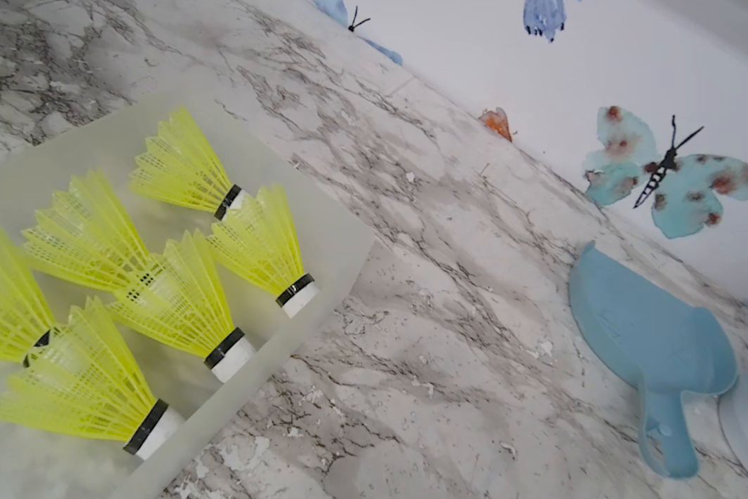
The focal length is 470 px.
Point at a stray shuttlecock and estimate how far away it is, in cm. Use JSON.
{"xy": [180, 173], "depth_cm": 29.1}
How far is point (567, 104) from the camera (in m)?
0.457
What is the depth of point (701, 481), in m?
0.329
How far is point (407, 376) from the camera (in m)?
0.309
